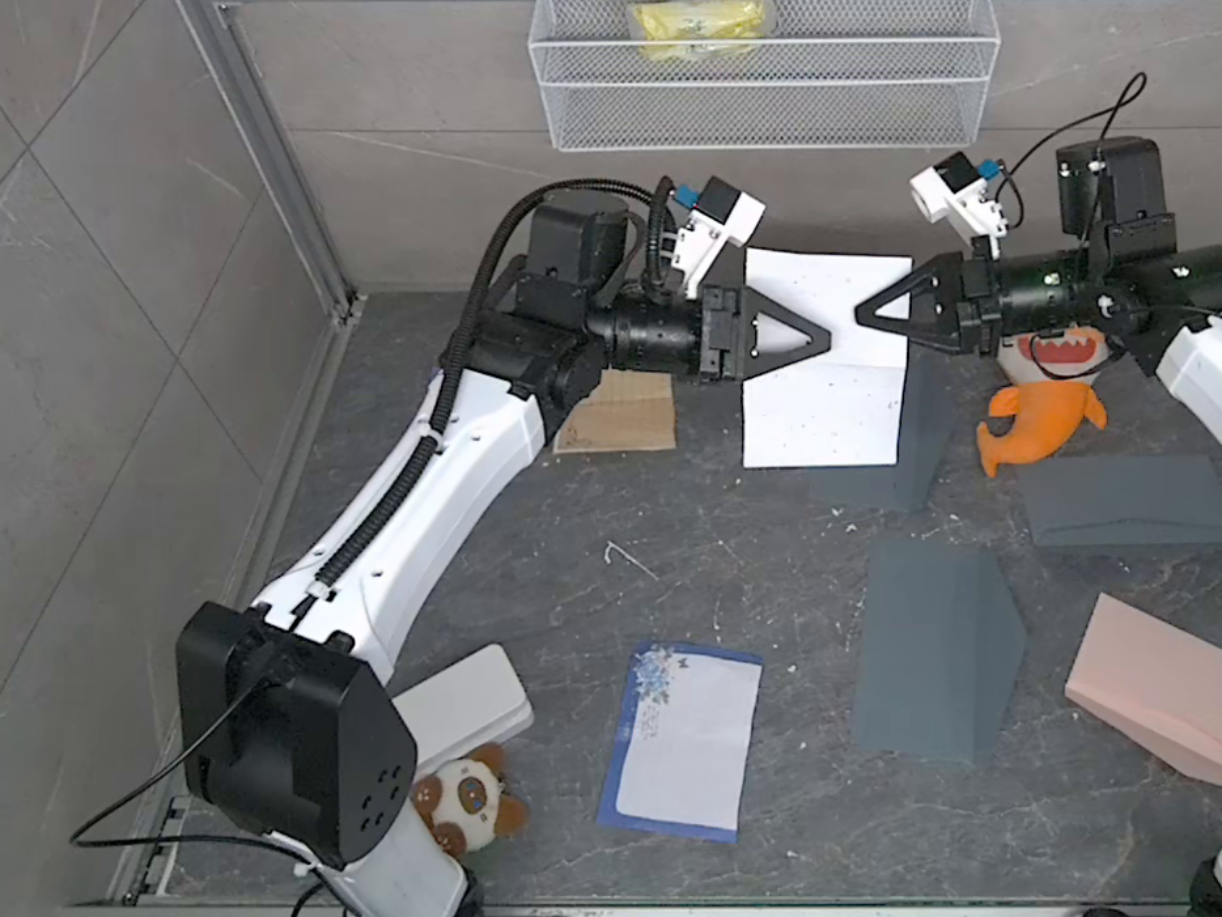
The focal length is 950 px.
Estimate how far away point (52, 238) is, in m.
0.770
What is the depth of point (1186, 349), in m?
0.565
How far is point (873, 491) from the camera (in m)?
1.034
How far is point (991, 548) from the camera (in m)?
0.994
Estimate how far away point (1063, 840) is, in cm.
81.8
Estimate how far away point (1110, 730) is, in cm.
86.4
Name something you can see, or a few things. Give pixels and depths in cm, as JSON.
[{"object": "white wire mesh basket", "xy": [690, 60], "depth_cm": 90.7}, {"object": "yellow packet in basket", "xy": [713, 32], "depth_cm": 85.5}, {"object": "brown panda plush toy", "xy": [466, 806], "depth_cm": 80.0}]
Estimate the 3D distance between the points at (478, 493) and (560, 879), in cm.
44.2
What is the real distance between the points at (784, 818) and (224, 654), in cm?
54.0
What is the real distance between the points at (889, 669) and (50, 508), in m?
0.731
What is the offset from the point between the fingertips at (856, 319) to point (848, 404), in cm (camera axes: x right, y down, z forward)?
-0.5, 6.4, 0.9
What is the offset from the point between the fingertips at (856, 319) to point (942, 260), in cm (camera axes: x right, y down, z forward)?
5.9, -4.1, -2.7
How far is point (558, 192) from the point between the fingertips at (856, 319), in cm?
23.5
